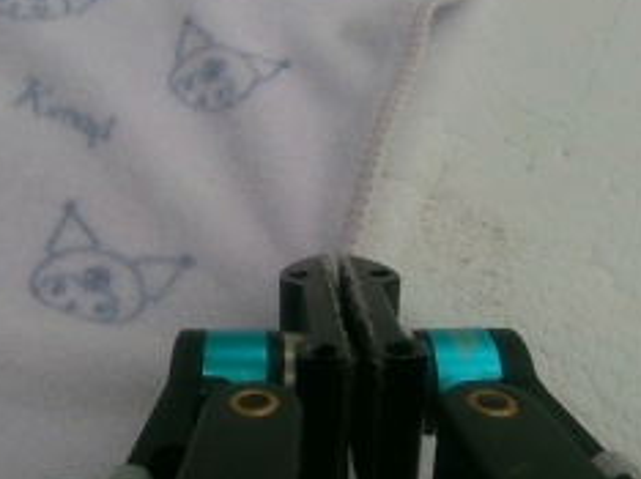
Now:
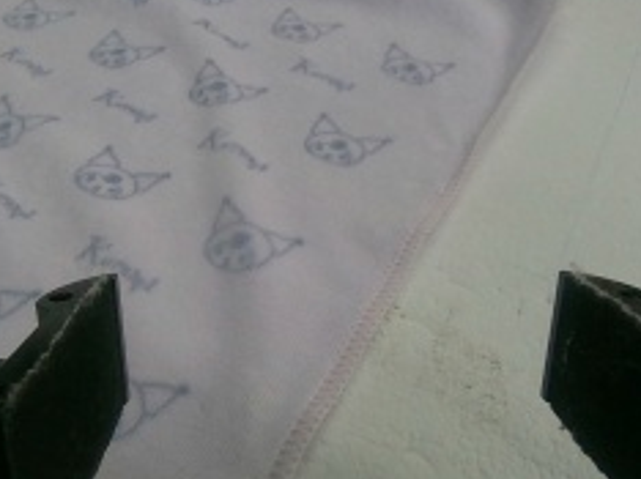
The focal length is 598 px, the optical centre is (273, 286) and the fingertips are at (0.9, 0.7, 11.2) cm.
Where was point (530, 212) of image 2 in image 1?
[549, 41]
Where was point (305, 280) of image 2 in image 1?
[300, 108]
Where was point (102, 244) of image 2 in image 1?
[42, 88]
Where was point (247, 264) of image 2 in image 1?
[228, 99]
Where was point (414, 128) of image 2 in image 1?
out of view
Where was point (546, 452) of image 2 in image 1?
[558, 340]
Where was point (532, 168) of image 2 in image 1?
out of view
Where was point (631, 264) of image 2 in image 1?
out of view
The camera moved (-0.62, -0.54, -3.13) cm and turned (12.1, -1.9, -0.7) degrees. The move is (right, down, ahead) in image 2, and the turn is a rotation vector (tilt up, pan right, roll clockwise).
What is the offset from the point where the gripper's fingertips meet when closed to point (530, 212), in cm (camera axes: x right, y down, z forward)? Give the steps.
In image 1: (549, 41)
Lens distortion: small
With the camera's turn undone = (549, 41) rotated by (-12.1, 1.9, 0.7) degrees = (558, 179)
Parallax in y = 179 - 212 = -33 px
Pixels from centre = 179 - 286 = -107 px
Depth = (focal length * move down - pixels from centre * move ahead) / parallax = (598 * (-0.54) - (-107) * (-3.13)) / (-33) = (-322.92 - 334.91) / (-33) = -657.83 / (-33) = 19.9 cm
Right of the camera = (x - centre x) * depth / focal length = (530 - 273) * 19.9 / 598 = 8.6 cm
Down from the camera = (y - centre y) * depth / focal length = (212 - 286) * 19.9 / 598 = -2.5 cm
From the fingertips = (right, down, depth) - fingertips = (8.6, -2.5, 19.9) - (0.9, 0.7, 11.2) = (7.7, -3.2, 8.7) cm
Between the fingers? no
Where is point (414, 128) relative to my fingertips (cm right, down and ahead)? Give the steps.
In image 1: out of view, so can't triangulate
Estimated depth: about 21.8 cm
Right of the camera = (x - centre x) * depth / focal length = (414 - 273) * 21.8 / 598 = 5.1 cm
Down from the camera = (y - centre y) * depth / focal length = (128 - 286) * 21.8 / 598 = -5.8 cm
From the fingertips = (right, down, depth) - fingertips = (5.1, -5.8, 21.8) - (0.9, 0.7, 11.2) = (4.2, -6.5, 10.6) cm
Between the fingers? no
